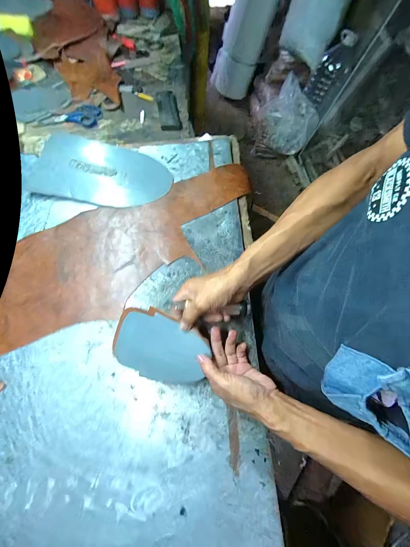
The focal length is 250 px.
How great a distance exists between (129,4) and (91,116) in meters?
0.52

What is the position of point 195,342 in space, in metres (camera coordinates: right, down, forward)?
(-0.015, 0.111, 0.398)

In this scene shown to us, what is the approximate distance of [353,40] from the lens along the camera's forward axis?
128.1 centimetres

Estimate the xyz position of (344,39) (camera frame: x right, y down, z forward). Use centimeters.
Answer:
(73.9, -123.3, 131.1)

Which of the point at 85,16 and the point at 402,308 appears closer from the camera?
the point at 402,308

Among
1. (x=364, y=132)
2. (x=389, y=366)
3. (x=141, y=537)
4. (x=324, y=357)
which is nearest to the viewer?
(x=389, y=366)

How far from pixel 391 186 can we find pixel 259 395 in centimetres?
28.5

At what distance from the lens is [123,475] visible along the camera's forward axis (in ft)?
1.21

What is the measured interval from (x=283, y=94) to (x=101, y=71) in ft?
4.30

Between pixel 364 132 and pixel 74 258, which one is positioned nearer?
pixel 74 258

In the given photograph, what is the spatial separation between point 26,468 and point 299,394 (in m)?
0.42

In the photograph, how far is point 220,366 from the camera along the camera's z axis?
39.7 centimetres

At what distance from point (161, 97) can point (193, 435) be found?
2.614 ft

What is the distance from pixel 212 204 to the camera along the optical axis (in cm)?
53.7

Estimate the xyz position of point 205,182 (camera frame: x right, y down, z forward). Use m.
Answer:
(0.002, -0.203, 0.554)

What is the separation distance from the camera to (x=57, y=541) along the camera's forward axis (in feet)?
1.11

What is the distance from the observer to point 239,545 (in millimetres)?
336

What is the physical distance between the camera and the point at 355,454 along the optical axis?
0.29 meters

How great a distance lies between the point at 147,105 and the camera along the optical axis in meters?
0.69

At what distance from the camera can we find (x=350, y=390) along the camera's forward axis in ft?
0.74

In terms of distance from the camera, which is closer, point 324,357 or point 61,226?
point 324,357

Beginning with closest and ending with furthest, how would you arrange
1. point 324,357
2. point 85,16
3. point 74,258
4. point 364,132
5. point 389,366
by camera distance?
point 389,366
point 324,357
point 74,258
point 85,16
point 364,132

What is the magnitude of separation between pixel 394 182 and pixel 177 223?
378mm
